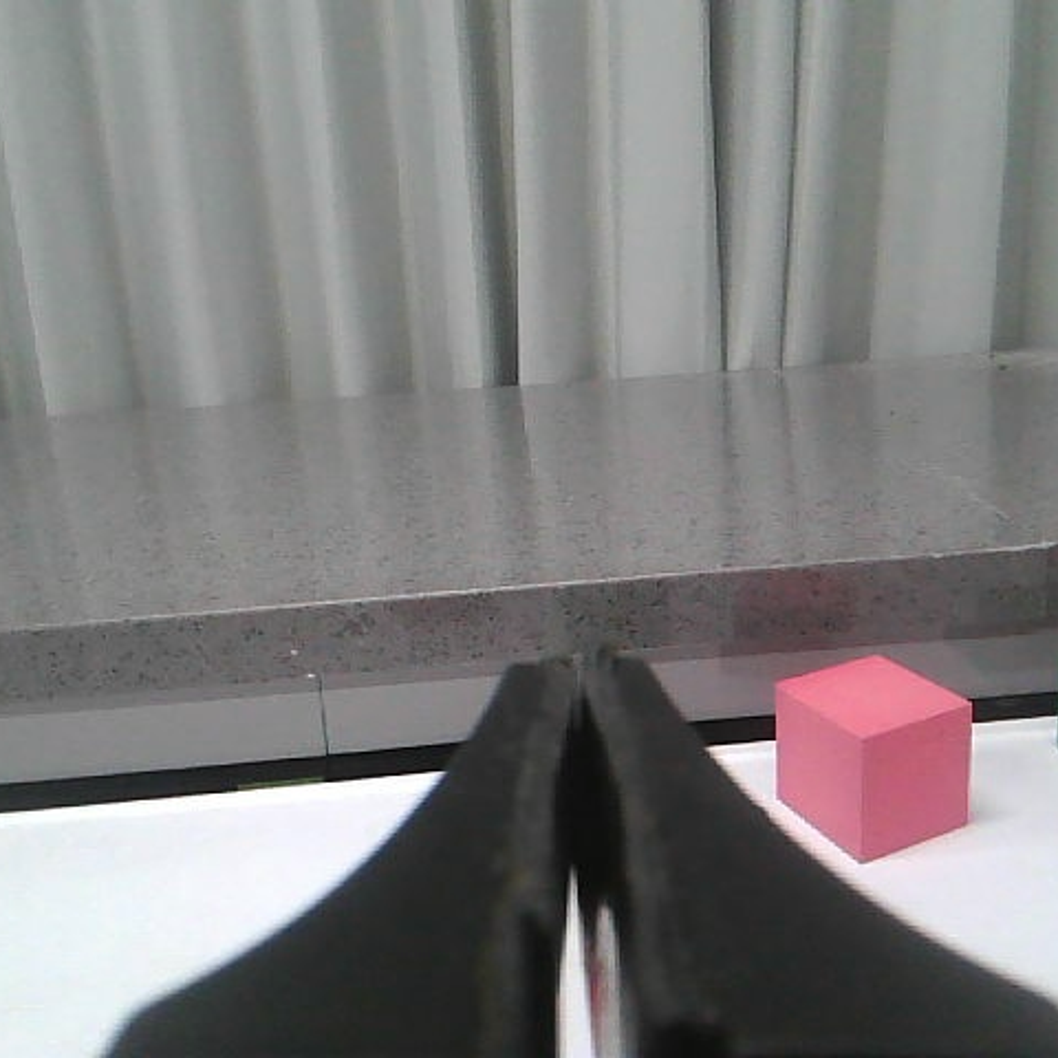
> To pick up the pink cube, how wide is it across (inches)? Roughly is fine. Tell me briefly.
I'd put it at 3 inches.
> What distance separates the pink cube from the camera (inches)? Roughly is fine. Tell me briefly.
18 inches from the camera.
